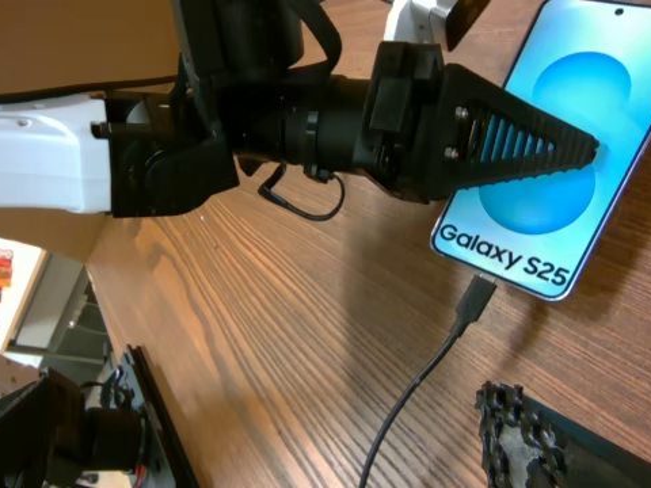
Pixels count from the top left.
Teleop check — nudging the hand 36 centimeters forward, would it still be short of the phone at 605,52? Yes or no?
no

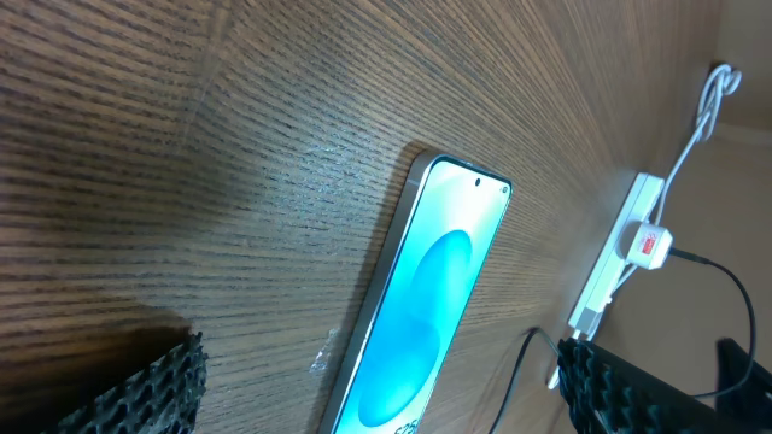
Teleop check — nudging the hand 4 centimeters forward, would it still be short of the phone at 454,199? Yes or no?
yes

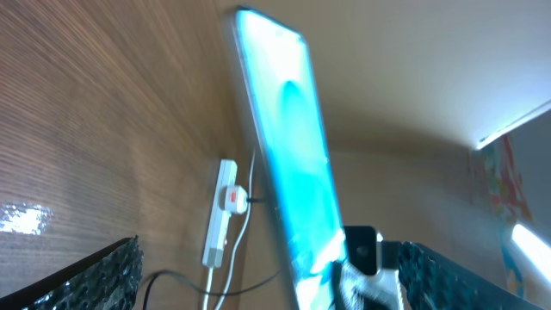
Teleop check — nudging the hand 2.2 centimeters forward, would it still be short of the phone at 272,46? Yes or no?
yes

